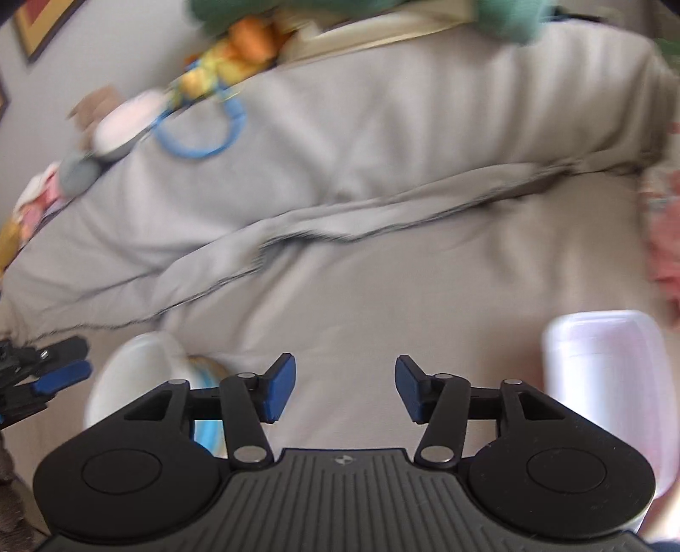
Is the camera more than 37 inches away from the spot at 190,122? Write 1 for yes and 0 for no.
0
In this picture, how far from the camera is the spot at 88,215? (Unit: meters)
0.528
